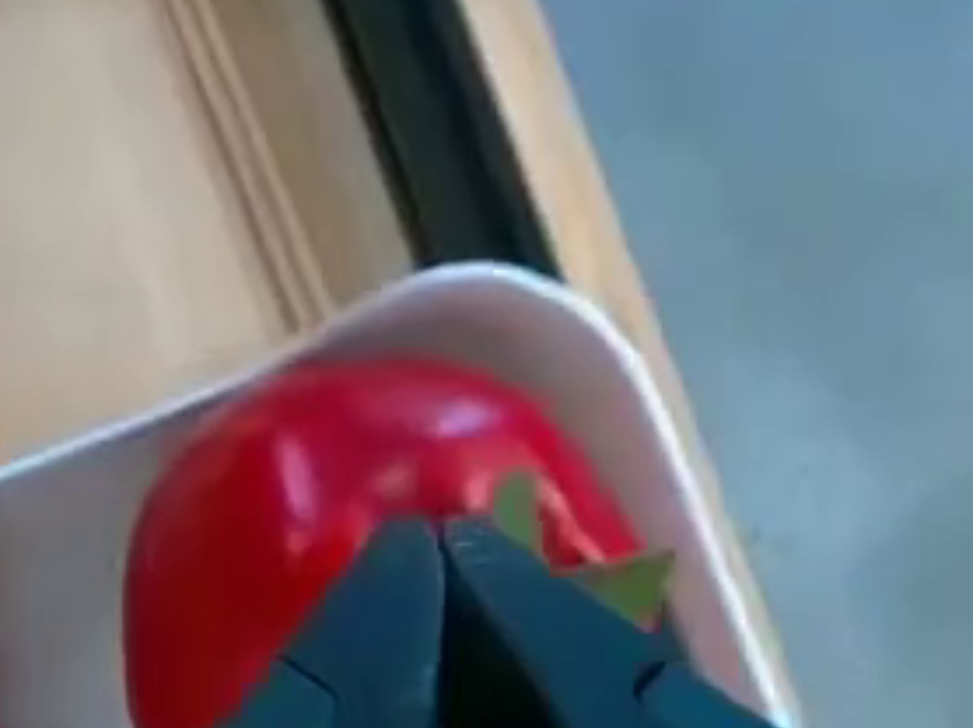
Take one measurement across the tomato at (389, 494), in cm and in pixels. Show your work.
Physical size ≈ 5.6 cm
Edge pixels: (128, 614), (548, 422)
Size in pixels = sqrt((548 - 128)^2 + (614 - 422)^2) = 462 px
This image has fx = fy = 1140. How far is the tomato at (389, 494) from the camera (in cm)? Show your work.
Depth = focal length * physical size / size in pixels = 1140 * 5.6 / 462 = 13.8 cm
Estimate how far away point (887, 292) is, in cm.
125.4
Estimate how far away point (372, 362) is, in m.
0.142
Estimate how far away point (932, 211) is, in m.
1.287
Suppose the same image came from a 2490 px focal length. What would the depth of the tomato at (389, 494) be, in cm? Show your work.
Depth = focal length * physical size / size in pixels = 2490 * 5.6 / 462 = 30.2 cm
